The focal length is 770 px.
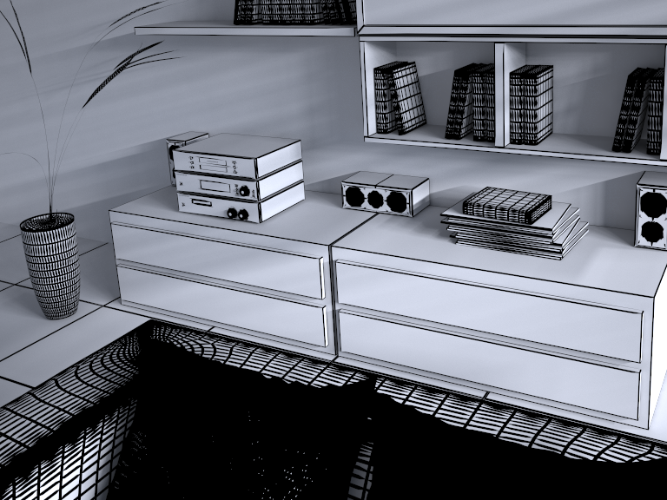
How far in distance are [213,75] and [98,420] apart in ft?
7.08

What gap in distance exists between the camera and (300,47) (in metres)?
3.26

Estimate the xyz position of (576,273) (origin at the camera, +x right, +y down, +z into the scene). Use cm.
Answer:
(78, 8, 247)

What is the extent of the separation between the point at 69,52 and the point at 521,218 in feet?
8.68

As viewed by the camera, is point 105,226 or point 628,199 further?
point 105,226

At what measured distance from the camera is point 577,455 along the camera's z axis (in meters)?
1.48

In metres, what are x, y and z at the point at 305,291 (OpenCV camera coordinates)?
(-0.11, 0.15, 2.95)

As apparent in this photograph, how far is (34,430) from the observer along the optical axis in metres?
1.70

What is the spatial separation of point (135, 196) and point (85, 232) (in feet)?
1.65

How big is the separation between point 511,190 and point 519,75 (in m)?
0.45

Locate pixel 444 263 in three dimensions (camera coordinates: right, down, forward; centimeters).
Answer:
(38, 5, 262)

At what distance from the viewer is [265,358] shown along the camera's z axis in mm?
1902

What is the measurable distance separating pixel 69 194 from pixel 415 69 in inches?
91.3

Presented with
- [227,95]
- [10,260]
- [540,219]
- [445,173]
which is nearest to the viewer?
[540,219]

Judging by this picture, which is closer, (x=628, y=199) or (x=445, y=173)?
(x=628, y=199)

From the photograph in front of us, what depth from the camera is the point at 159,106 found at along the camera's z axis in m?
3.80

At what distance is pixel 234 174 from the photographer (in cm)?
307

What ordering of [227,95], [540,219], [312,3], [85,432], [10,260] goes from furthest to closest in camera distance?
[10,260]
[227,95]
[312,3]
[540,219]
[85,432]

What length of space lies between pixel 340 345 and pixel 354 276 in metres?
0.30

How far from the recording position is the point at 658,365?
2.53 m

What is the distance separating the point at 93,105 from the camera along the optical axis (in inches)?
159

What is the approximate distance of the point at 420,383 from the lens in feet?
9.17

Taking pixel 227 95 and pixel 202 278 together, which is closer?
pixel 202 278
